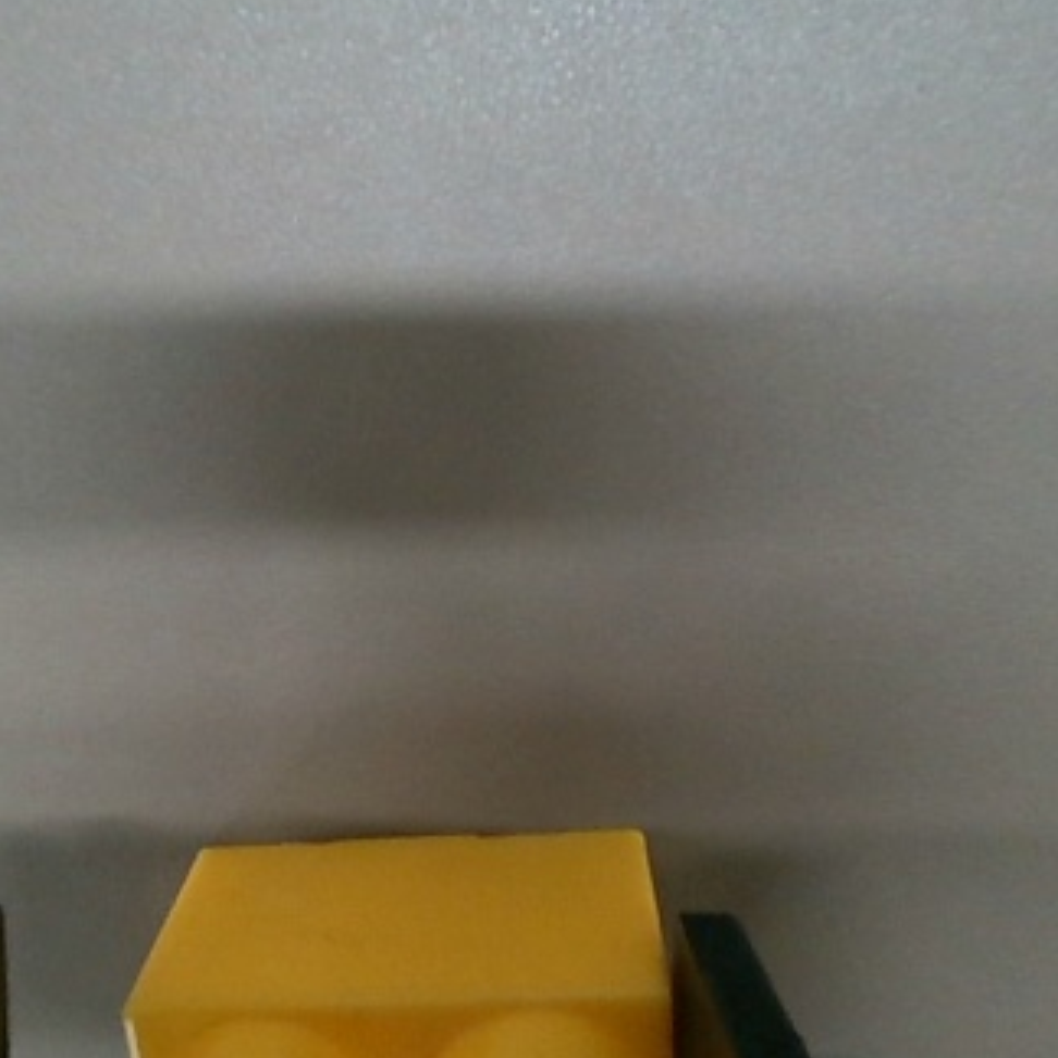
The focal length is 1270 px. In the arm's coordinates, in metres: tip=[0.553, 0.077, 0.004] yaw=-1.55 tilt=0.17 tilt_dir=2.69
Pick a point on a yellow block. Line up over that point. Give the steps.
Yellow block: pixel (403, 1020)
Where the gripper would land: (342, 949)
Error right in the picture ≈ 0.010 m
Error up in the picture ≈ 0.007 m (measured parallel to the ground, though from here the point appears below the landing spot)
Picture right, in the arm's axes = (cos(yaw), sin(yaw)) = (cos(-1.55), sin(-1.55)) = (0.021, -1.000)
Picture up, in the arm's axes = (-sin(yaw), cos(yaw)) = (1.000, 0.021)
Move = error right * picture right + error up * picture up = 0.010 * (0.021, -1.000) + 0.007 * (1.000, 0.021) = (0.007, -0.010) m
New position = tip + move = (0.553, 0.077) + (0.007, -0.010) = (0.560, 0.067) m
Length of the move = sqrt(0.007^2 + (-0.010)^2) = 0.012 m
Lined up before the move (within 0.02 m)? 0.012 < 0.02, so yes
